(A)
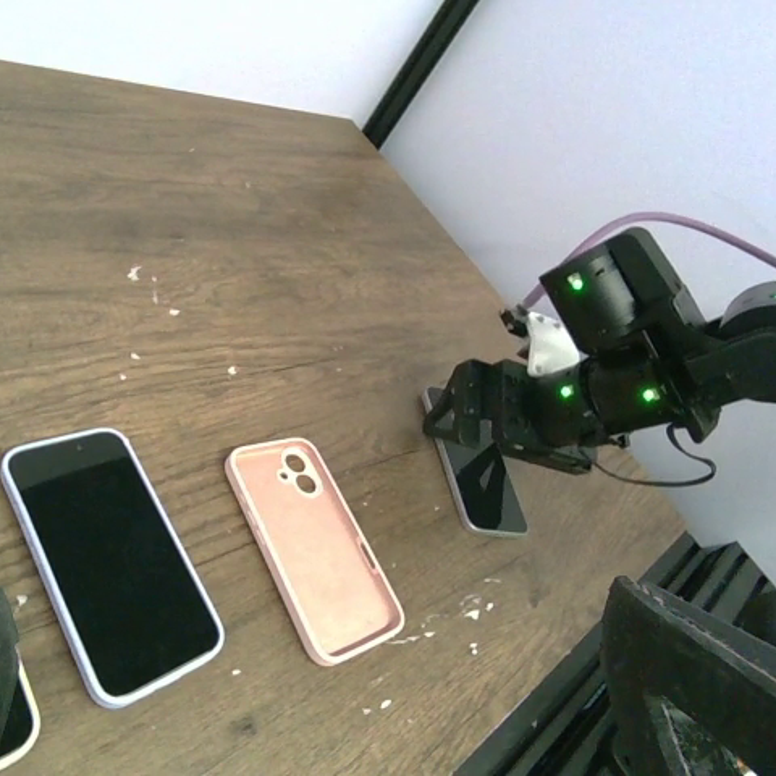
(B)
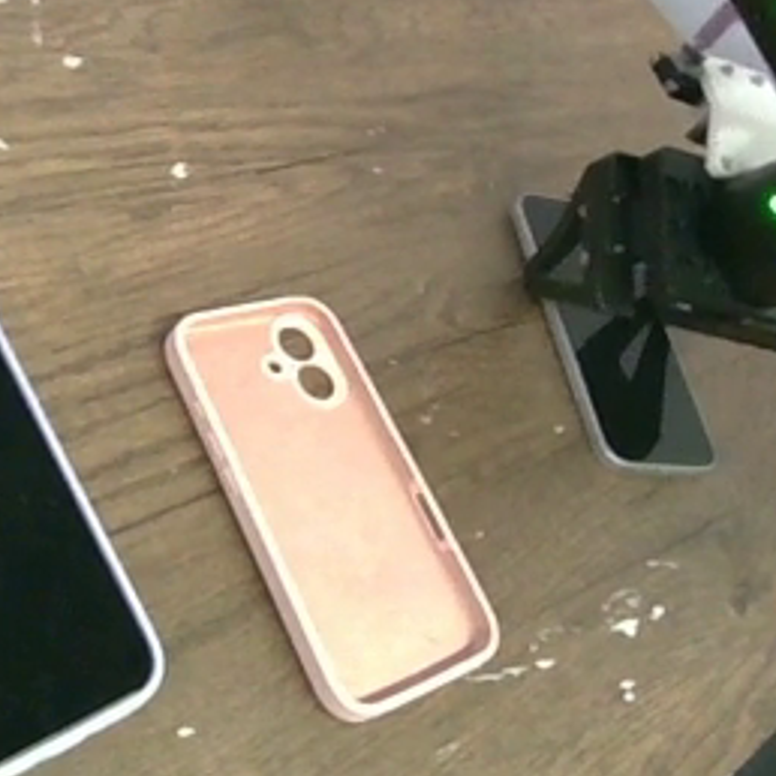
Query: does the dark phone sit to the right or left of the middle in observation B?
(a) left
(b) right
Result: b
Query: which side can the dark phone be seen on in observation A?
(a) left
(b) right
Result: a
